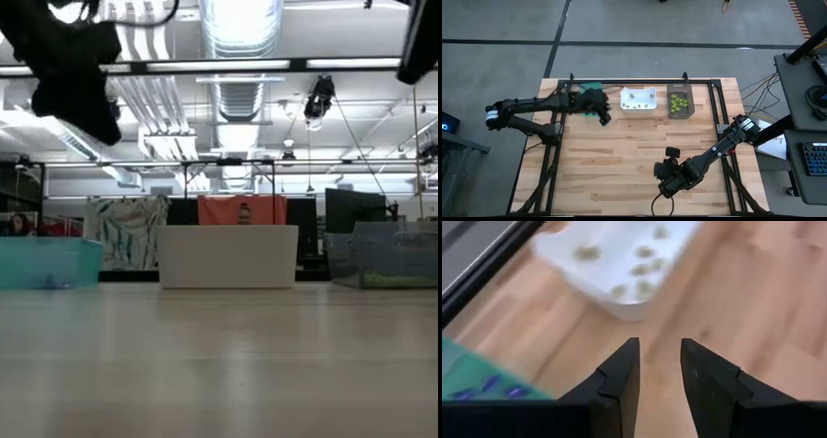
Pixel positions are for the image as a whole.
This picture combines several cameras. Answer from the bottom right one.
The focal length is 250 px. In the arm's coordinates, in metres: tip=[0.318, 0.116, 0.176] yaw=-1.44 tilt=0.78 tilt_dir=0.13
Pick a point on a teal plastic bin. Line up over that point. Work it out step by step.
Teal plastic bin: at (446, 380)
Where the gripper would land: (648, 391)
Gap right in the picture ≈ -0.232 m
Gap up in the picture ≈ 0.011 m
Picture right, in the arm's axes = (cos(yaw), sin(yaw)) = (cos(-1.44), sin(-1.44)) = (0.130, -0.991)
Picture up, in the arm's axes = (-sin(yaw), cos(yaw)) = (0.991, 0.130)
Move = gap right · picture right + gap up · picture up = -0.232 · (0.130, -0.991) + 0.011 · (0.991, 0.130) = (-0.019, 0.231) m
Target = tip + move = (0.318, 0.116) + (-0.019, 0.231) = (0.299, 0.347) m
Length of the move = √((-0.019)² + 0.231²) = 0.232 m
Lined up to begin with (within 0.02 m)? 0.232 ≥ 0.02, so no
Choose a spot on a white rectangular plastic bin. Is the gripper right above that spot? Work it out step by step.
White rectangular plastic bin: at (629, 242)
Where the gripper would land: (648, 391)
Gap right in the picture ≈ -0.025 m
Gap up in the picture ≈ 0.196 m
Picture right, in the arm's axes = (cos(yaw), sin(yaw)) = (cos(-1.44), sin(-1.44)) = (0.130, -0.991)
Picture up, in the arm's axes = (-sin(yaw), cos(yaw)) = (0.991, 0.130)
Move = gap right · picture right + gap up · picture up = -0.025 · (0.130, -0.991) + 0.196 · (0.991, 0.130) = (0.191, 0.050) m
Target = tip + move = (0.318, 0.116) + (0.191, 0.050) = (0.509, 0.166) m
Length of the move = √(0.191² + 0.050²) = 0.197 m
Lined up (within 0.02 m)? 0.197 ≥ 0.02, so no
